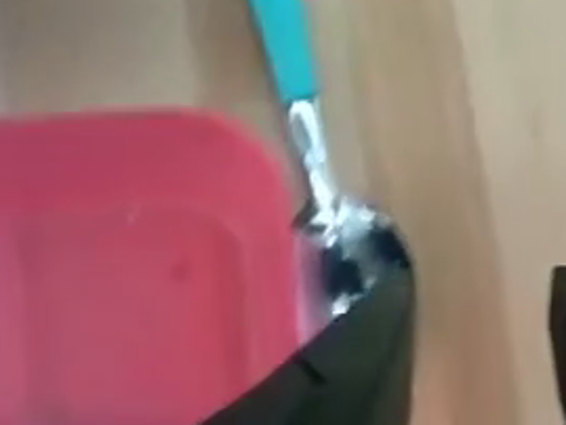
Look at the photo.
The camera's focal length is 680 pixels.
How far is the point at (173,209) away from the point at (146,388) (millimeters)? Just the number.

46

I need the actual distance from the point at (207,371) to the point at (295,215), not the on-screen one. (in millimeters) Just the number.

46

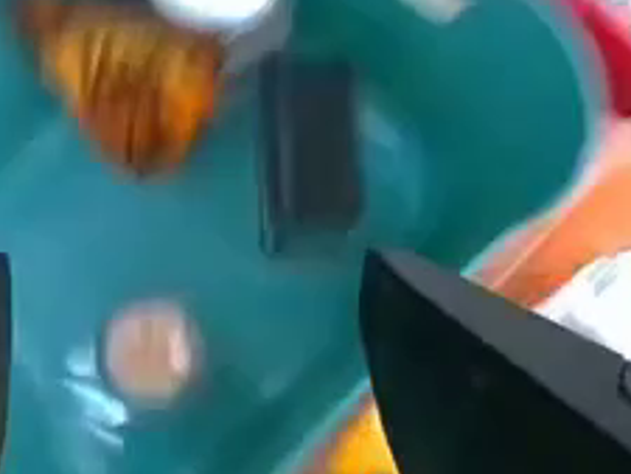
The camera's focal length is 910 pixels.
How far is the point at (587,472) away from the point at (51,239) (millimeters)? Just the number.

332

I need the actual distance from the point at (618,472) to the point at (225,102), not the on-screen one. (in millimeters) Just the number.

341

